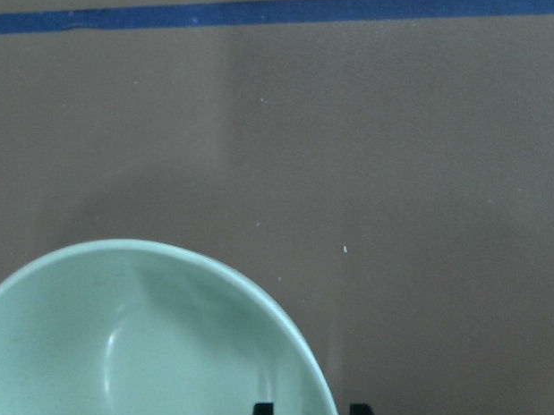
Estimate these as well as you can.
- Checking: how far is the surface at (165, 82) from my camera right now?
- 18.4 centimetres.
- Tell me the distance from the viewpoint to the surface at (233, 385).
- 17.6 centimetres.
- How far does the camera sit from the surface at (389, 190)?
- 17.0 centimetres.
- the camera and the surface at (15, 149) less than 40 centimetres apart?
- Yes.
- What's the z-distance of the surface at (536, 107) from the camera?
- 16.1 centimetres.
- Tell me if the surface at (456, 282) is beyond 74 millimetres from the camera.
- Yes.
